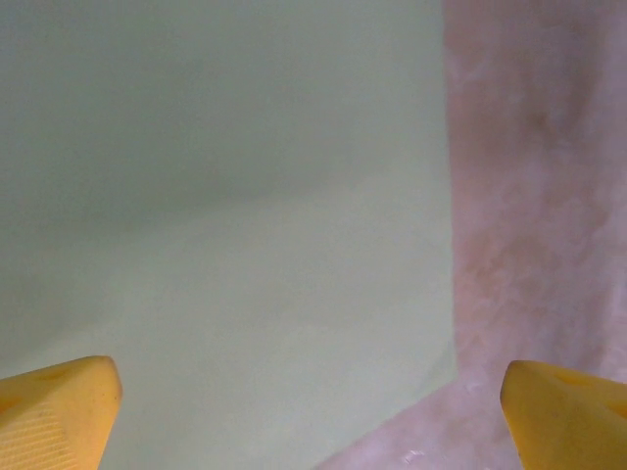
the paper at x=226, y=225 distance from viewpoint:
12.5 centimetres
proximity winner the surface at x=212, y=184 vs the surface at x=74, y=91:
The surface at x=74, y=91
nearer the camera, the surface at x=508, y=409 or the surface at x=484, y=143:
The surface at x=508, y=409
